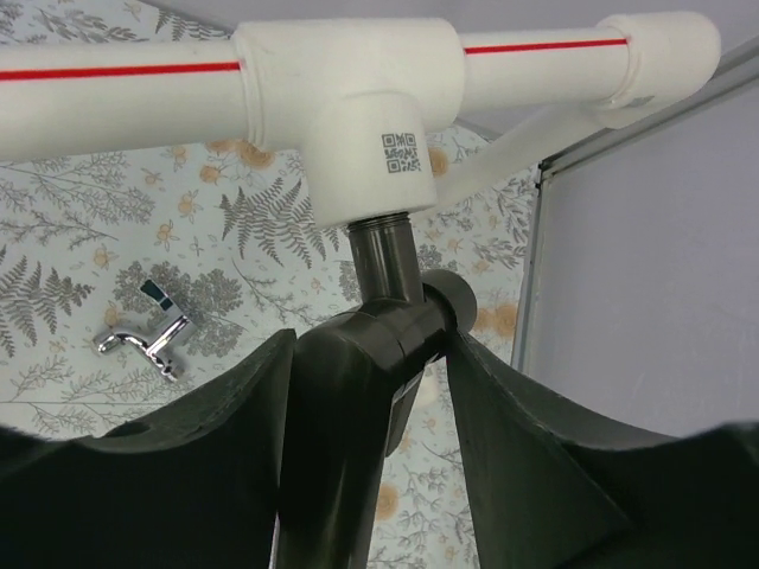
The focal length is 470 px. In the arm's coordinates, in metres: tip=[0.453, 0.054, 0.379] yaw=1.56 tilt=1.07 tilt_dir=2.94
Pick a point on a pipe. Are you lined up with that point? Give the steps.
Pipe: pixel (72, 100)
Where the gripper would land if lowered vertically: (370, 340)
Error right in the picture ≈ -0.081 m
Error up in the picture ≈ 0.052 m
Picture right, in the arm's axes = (cos(yaw), sin(yaw)) = (cos(1.56), sin(1.56)) = (0.011, 1.000)
Picture up, in the arm's axes = (-sin(yaw), cos(yaw)) = (-1.000, 0.011)
Move = error right * picture right + error up * picture up = -0.081 * (0.011, 1.000) + 0.052 * (-1.000, 0.011) = (-0.053, -0.080) m
Goal = tip + move = (0.453, 0.054) + (-0.053, -0.080) = (0.400, -0.026) m
Length of the move = sqrt((-0.053)^2 + (-0.080)^2) = 0.096 m
Lined up (within 0.02 m)? 0.096 >= 0.02, so no
